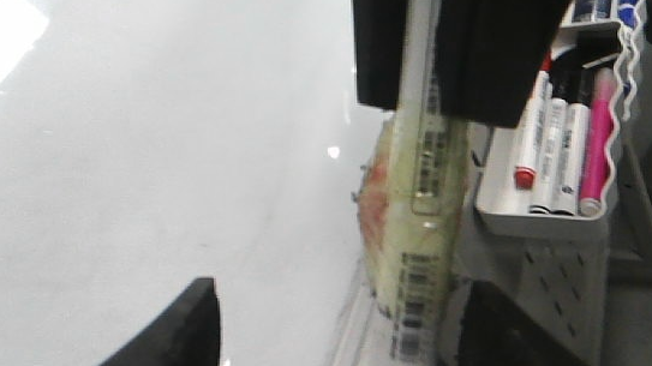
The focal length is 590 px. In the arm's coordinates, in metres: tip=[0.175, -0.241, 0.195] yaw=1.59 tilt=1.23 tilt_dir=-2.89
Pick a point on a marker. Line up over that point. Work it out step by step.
Marker: at (596, 165)
Spot straight below the gripper: (385, 361)
Error right in the picture: about 0.055 m
Error up in the picture: about 0.232 m
Picture right, in the arm's axes = (cos(yaw), sin(yaw)) = (cos(1.59), sin(1.59)) = (-0.019, 1.000)
Picture up, in the arm's axes = (-sin(yaw), cos(yaw)) = (-1.000, -0.019)
Move = error right * picture right + error up * picture up = 0.055 * (-0.019, 1.000) + 0.232 * (-1.000, -0.019) = (-0.233, 0.051) m
Goal = tip + move = (0.175, -0.241) + (-0.233, 0.051) = (-0.058, -0.190) m
Length of the move = sqrt((-0.233)^2 + 0.051^2) = 0.239 m
Lined up before moving (within 0.02 m)? 0.239 >= 0.02, so no
